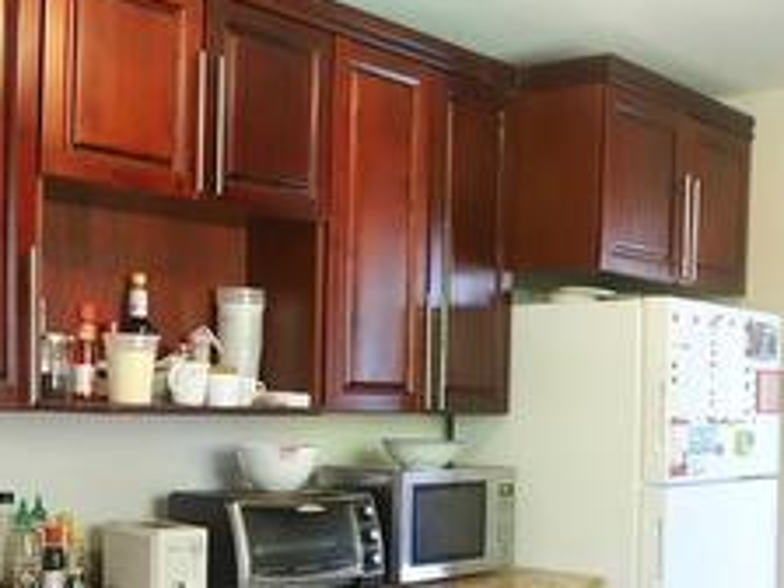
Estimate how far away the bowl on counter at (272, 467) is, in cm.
296.5
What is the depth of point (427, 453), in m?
3.334
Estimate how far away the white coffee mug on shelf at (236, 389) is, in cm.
275.9
